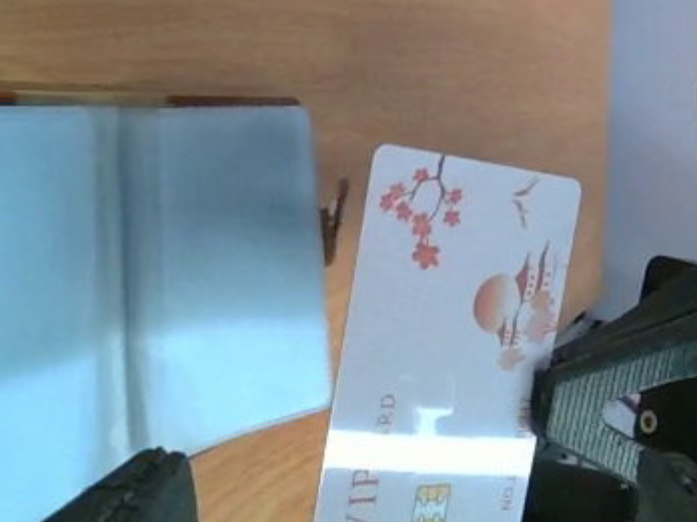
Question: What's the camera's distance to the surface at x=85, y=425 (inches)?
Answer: around 7.6 inches

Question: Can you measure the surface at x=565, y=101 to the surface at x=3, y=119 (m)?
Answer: around 0.460 metres

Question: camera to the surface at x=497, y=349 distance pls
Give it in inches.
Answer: around 6.6 inches

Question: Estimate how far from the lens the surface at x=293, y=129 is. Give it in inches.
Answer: around 9.1 inches

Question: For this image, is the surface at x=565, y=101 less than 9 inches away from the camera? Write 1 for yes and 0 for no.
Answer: 0

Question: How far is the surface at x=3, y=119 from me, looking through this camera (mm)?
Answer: around 166 millimetres

